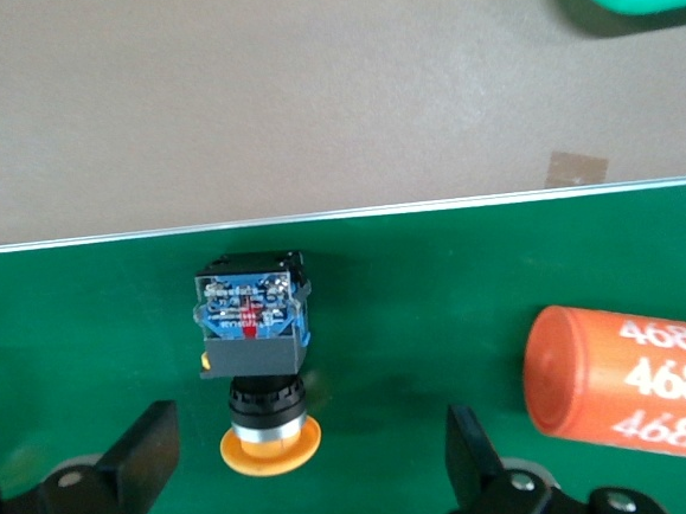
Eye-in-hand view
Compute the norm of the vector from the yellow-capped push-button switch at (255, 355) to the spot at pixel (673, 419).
13.9 cm.
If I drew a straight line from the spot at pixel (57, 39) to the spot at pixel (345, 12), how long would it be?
15.4 cm.
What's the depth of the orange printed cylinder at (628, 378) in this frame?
14.9 cm.
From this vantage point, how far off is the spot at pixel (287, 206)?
24.8 cm.
